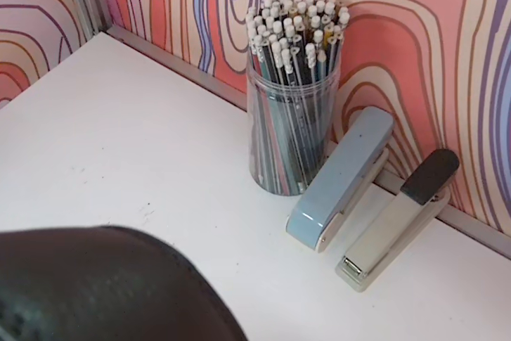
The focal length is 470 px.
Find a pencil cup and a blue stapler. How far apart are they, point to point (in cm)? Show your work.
Pencil cup: at (287, 109), depth ~ 43.2 cm
Blue stapler: at (353, 164), depth ~ 47.1 cm
Offset in the image plane ~ 8.6 cm
Depth offset = 47.1 - 43.2 = 3.9 cm
Total distance = sqrt(offset in the image plane**2 + depth offset**2) = sqrt(8.6**2 + 3.9**2) = 9.4 cm
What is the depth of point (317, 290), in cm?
45.8
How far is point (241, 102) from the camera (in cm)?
61.6
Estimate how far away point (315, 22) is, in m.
0.388
